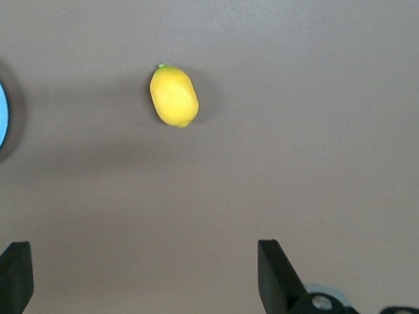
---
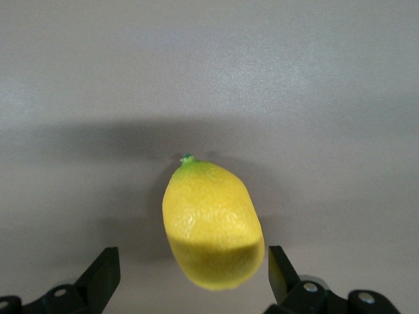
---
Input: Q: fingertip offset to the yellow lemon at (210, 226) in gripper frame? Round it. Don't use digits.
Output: Right: zero inches; up: one inch; back: one inch.
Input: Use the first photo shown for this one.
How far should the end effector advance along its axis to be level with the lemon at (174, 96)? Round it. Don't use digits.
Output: Fourteen inches.
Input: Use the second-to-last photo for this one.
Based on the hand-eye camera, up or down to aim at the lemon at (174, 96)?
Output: Up.
